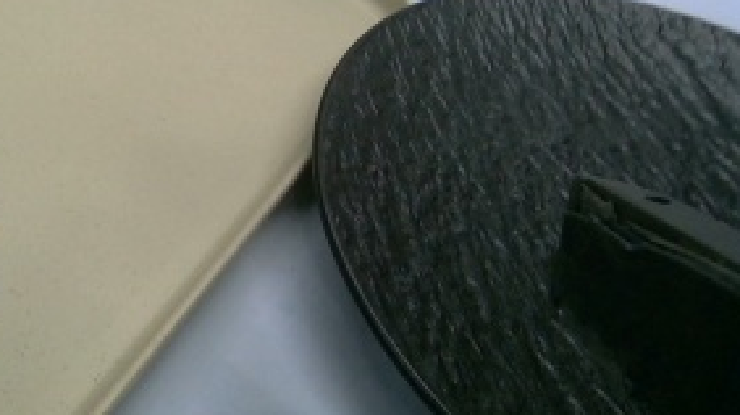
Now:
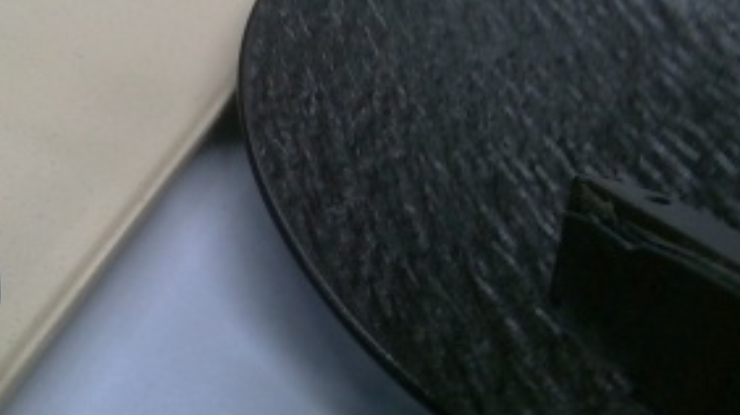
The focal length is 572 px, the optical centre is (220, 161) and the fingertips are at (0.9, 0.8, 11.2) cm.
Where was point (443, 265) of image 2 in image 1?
[505, 338]
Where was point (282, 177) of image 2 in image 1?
[354, 244]
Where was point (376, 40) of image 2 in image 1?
[438, 121]
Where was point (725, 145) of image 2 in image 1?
out of view
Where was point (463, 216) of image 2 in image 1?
[522, 293]
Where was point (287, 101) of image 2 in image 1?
[357, 173]
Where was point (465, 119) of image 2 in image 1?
[523, 200]
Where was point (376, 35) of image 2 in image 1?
[438, 116]
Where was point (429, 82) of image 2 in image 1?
[488, 163]
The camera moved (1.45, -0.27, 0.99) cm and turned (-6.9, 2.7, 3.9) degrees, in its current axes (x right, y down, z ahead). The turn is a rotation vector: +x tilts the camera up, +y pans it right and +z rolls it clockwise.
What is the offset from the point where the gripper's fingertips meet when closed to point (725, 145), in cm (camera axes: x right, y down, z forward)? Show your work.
In image 1: out of view, so can't triangulate
Estimated depth ≈ 16.8 cm
Right of the camera ≈ 15.0 cm
Down from the camera ≈ -0.5 cm
From the fingertips = (right, down, depth) − fingertips = (15.0, -0.5, 16.8) − (0.9, 0.8, 11.2) = (14.1, -1.3, 5.6) cm
Is that point where the fingertips would close? no
